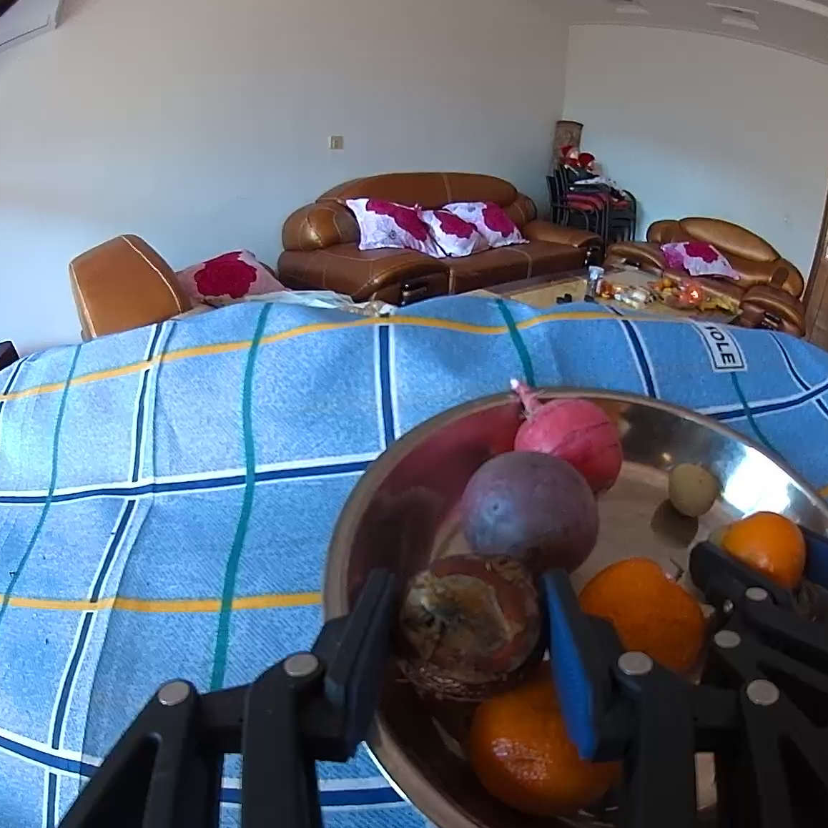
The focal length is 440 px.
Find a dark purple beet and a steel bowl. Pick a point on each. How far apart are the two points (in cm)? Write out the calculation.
Dark purple beet: pixel (526, 503), depth: about 14.8 cm
Steel bowl: pixel (400, 517), depth: about 17.2 cm
Gap in the image plane: about 4.7 cm
Depth gap = 17.2 - 14.8 = 2.4 cm
Total distance = sqrt(gap in the image plane^2 + depth gap^2) = sqrt(4.7^2 + 2.4^2) = 5.3 cm
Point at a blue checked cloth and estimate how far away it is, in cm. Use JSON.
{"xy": [125, 510], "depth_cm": 19.0}
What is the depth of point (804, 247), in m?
2.50
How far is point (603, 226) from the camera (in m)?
3.12
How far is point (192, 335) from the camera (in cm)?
22.4
